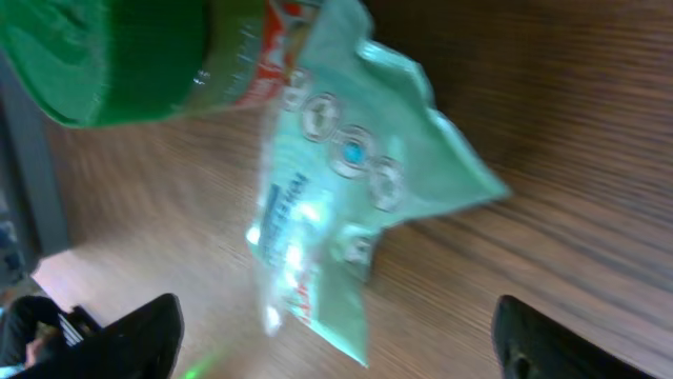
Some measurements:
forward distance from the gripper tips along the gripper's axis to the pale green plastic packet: 0.5 in
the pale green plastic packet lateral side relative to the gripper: right
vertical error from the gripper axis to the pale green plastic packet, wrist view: up 1.5 in
